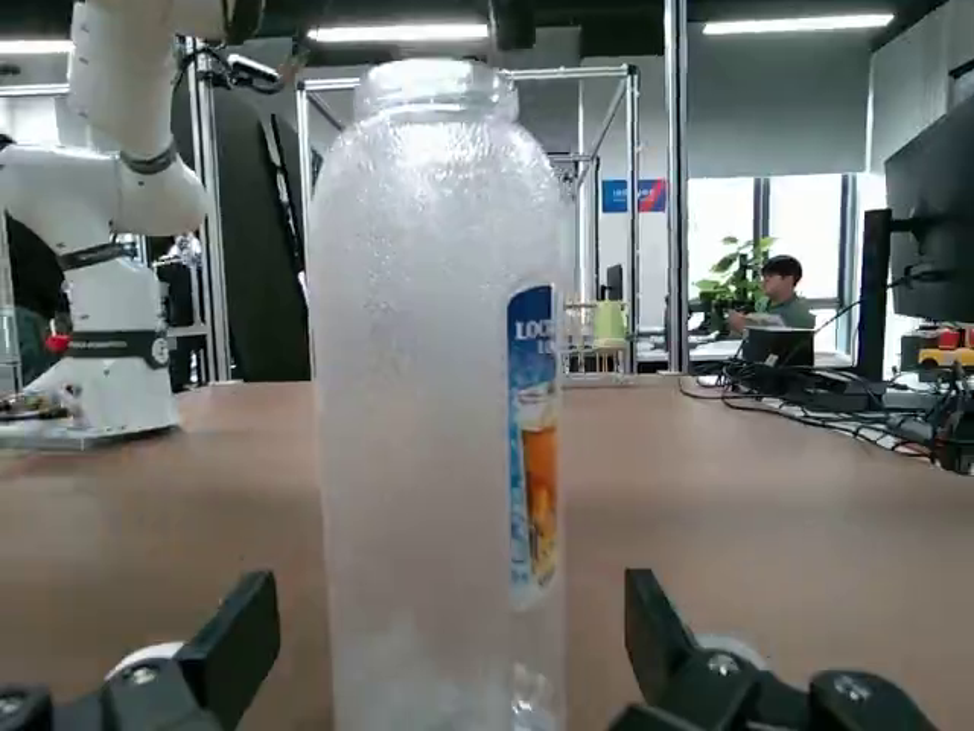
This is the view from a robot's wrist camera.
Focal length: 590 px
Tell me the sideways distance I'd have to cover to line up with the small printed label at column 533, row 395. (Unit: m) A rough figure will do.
0.02 m to the right
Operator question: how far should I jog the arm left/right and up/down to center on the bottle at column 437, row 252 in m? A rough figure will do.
0.01 m to the left / 0.09 m up
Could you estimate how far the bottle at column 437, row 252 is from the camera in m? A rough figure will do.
0.17 m
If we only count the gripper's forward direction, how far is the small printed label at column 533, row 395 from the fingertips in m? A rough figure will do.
0.03 m
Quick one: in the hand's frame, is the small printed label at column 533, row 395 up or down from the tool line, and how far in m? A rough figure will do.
0.04 m up
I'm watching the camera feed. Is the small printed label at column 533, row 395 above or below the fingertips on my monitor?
above
